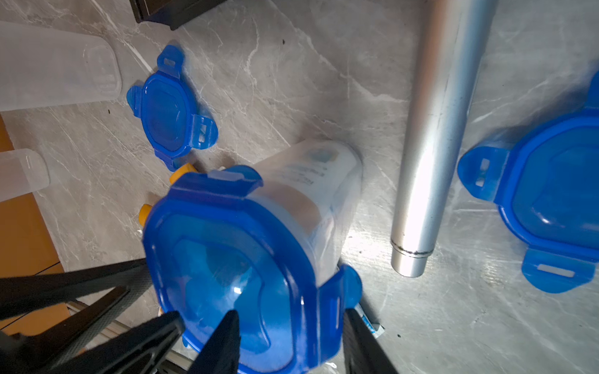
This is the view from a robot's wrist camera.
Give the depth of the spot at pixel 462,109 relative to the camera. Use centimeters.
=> 14.4 cm
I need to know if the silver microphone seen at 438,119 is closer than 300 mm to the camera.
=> Yep
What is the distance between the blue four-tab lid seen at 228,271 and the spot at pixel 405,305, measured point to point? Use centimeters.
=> 20.6 cm
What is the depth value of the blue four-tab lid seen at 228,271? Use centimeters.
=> 9.0 cm
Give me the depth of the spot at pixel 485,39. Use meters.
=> 0.132 m
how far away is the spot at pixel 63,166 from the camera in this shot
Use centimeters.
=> 40.6 cm
